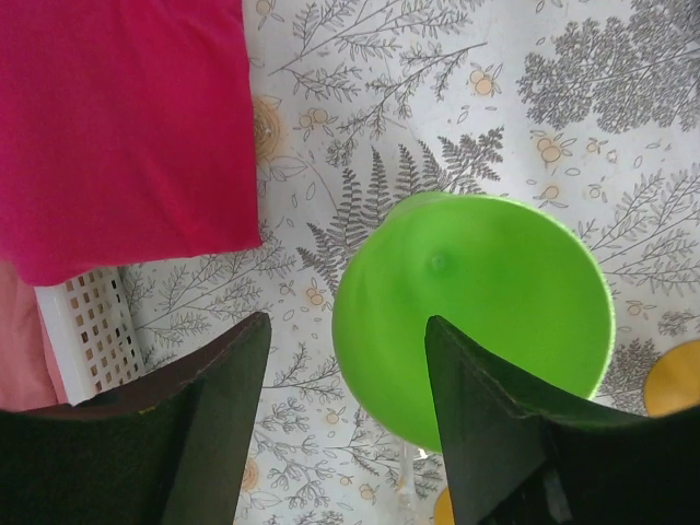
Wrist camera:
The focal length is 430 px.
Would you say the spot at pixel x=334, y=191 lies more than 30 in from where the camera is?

No.

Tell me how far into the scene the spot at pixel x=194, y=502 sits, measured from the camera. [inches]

3.1 in.

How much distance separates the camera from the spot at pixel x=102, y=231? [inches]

8.7 in.

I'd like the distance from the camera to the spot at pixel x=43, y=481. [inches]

1.8 in.

